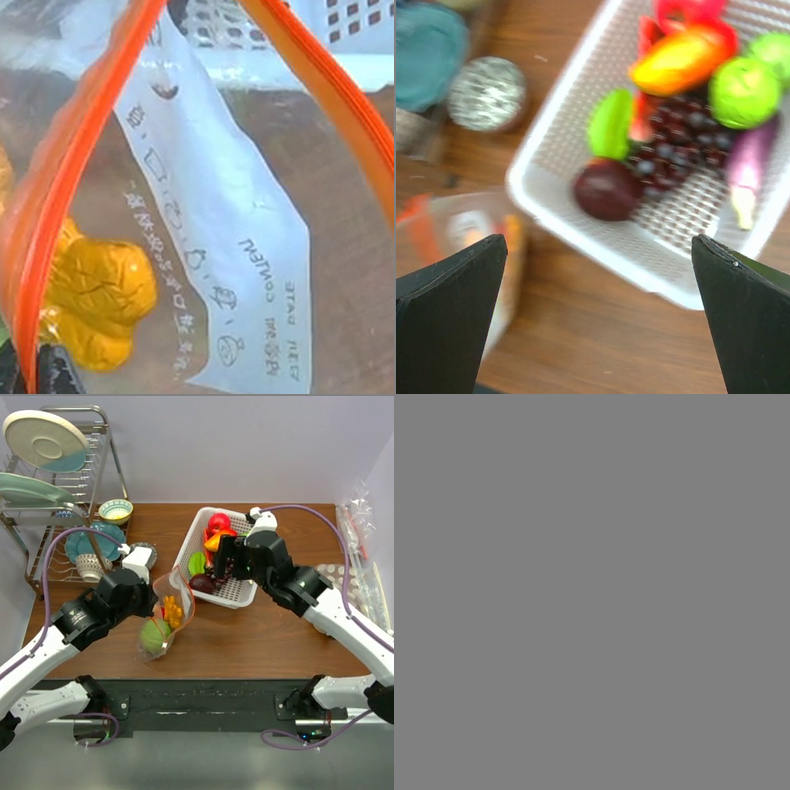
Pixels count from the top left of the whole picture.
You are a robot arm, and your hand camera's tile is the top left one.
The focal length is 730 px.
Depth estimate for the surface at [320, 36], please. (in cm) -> roughly 44 centimeters
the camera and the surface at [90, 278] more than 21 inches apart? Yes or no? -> no
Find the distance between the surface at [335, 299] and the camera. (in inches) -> roughly 17 inches
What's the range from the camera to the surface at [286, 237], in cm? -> roughly 22 centimeters
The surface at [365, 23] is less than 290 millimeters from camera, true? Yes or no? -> no
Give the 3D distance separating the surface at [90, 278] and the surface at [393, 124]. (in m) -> roughly 0.27 meters
